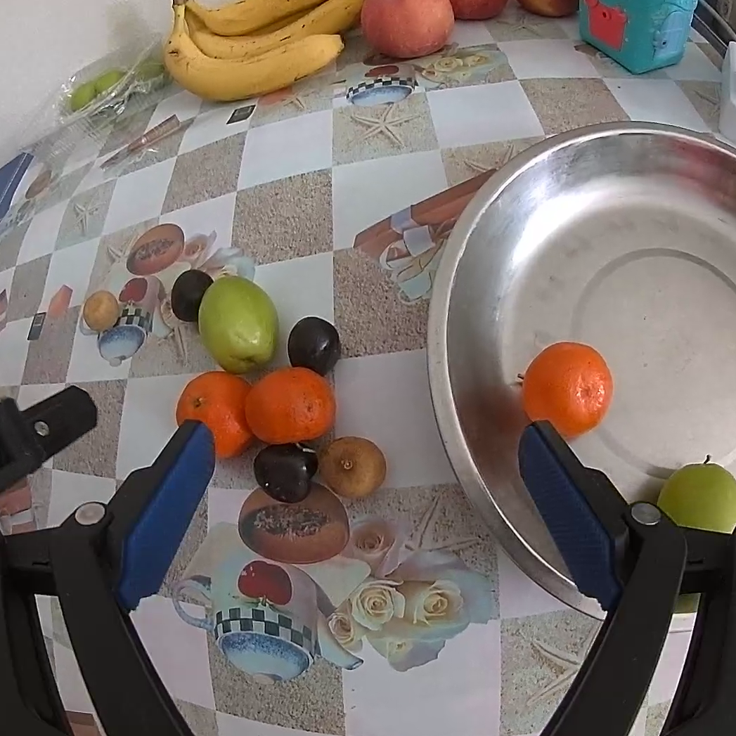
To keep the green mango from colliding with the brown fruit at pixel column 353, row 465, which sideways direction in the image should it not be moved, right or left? Right.
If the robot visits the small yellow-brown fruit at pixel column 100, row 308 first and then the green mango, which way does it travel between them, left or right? Right.
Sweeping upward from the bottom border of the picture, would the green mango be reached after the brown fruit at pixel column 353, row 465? Yes.
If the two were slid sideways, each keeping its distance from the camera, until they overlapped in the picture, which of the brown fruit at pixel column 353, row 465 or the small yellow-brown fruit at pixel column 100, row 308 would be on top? The brown fruit.
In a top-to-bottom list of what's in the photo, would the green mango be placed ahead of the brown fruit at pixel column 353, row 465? Yes.
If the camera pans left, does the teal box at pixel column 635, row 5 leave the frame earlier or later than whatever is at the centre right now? Earlier.
